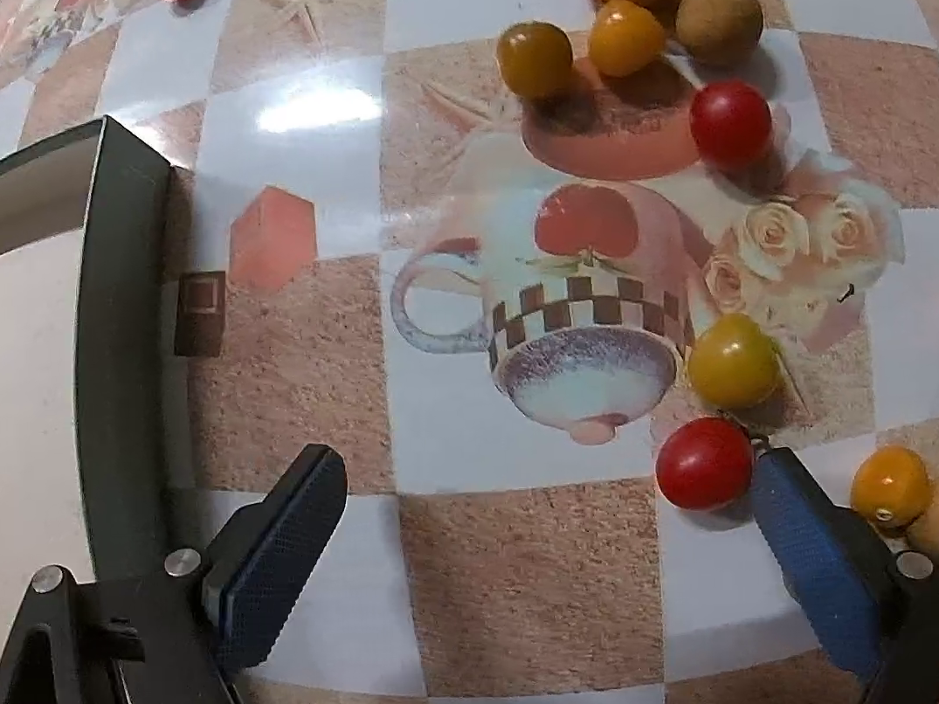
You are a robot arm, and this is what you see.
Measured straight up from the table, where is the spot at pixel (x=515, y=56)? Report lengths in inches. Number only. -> 0.7
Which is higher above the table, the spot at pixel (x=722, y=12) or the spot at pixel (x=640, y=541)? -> spot at pixel (x=722, y=12)
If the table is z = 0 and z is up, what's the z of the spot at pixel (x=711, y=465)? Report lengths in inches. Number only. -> 0.7
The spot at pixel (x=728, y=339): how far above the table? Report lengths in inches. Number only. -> 0.6
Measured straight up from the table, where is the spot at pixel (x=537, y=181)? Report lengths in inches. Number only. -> 0.0
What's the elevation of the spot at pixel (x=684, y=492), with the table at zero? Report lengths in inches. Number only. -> 0.6
